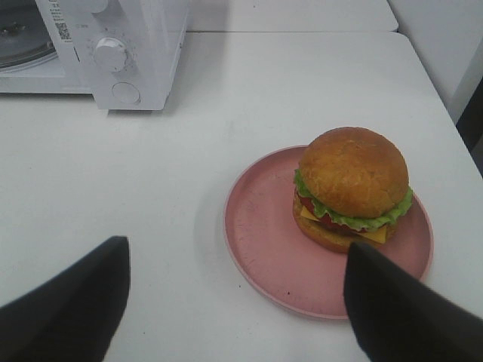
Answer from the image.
Q: Can you confirm the jaws are lined up with the burger near (352, 188) to within 49 mm? Answer yes or no.
A: No.
Q: How far do the arm's fingertips sit from the pink plate near (260, 234)? Measure in millimeters. Reply in plain English.
A: From the end effector fingertips to the pink plate near (260, 234) it is 274 mm.
Q: Forward distance along the gripper's axis, fingertips to the burger near (352, 188)? Measure in millimeters. Reply in plain English.
A: Along the tool axis, the burger near (352, 188) sits beyond the tool tip by 195 mm.
